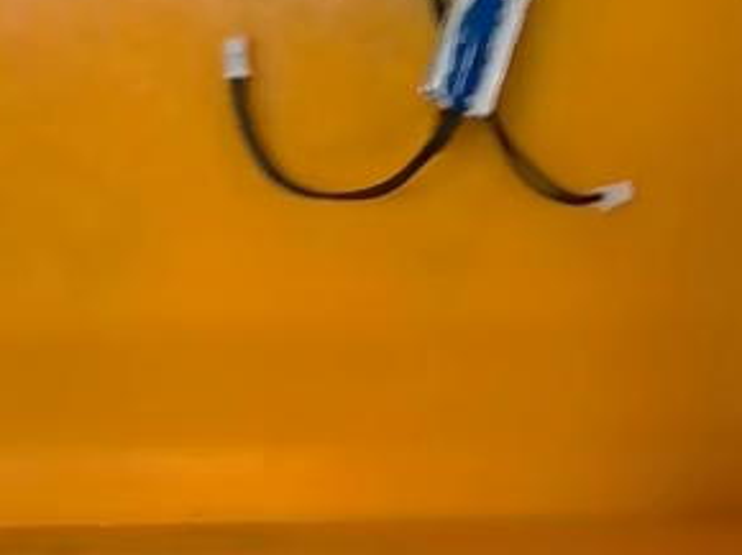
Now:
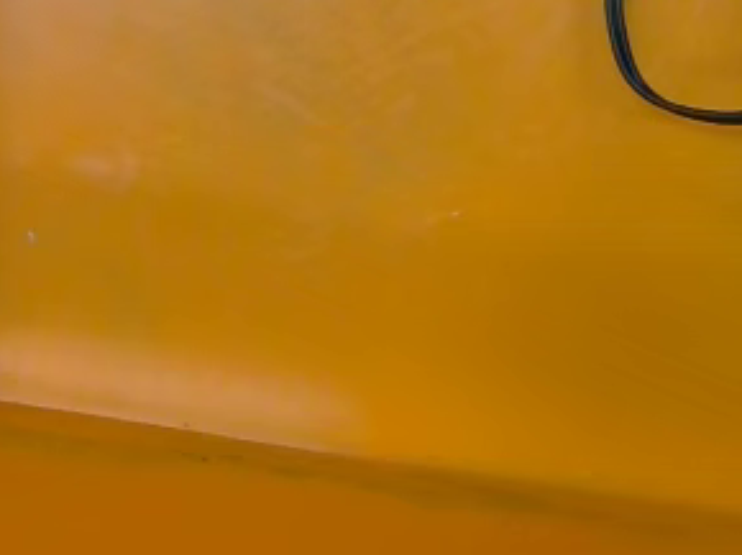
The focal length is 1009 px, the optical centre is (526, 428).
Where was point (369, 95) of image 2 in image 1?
[56, 227]
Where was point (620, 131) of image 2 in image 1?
[279, 218]
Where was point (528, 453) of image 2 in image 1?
[275, 499]
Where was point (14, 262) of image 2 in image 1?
out of view
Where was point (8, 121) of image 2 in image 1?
out of view
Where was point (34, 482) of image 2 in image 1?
out of view
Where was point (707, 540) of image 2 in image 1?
[435, 551]
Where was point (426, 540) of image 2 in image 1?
out of view
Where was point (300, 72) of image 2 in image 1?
out of view
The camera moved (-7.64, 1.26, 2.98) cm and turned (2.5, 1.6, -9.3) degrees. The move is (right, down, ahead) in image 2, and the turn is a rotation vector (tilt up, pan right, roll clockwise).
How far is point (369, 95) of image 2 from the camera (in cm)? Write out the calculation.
In image 1: (56, 227)
Lens distortion: small
Without the rotation = (56, 227) rotated by (-2.5, -1.6, 9.3) degrees = (61, 194)
Disparity in x = 61 - 369 = -308 px
Pixels from centre = 61 - 526 = -465 px
Depth = (focal length * move right - pixels from centre * move ahead) / disparity = (1009 * (-7.64) - (-465) * 2.98) / (-308) = (-7708.76 - (-1385.7)) / (-308) = -6323.06 / (-308) = 20.5 cm
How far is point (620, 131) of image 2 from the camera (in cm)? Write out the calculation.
In image 1: (279, 218)
Lens distortion: small
Without the rotation = (279, 218) rotated by (-2.5, -1.6, 9.3) degrees = (285, 223)
Disparity in x = 285 - 620 = -335 px
Pixels from centre = 285 - 526 = -241 px
Depth = (focal length * move right - pixels from centre * move ahead) / disparity = (1009 * (-7.64) - (-241) * 2.98) / (-335) = (-7708.76 - (-718.18)) / (-335) = -6990.58 / (-335) = 20.9 cm
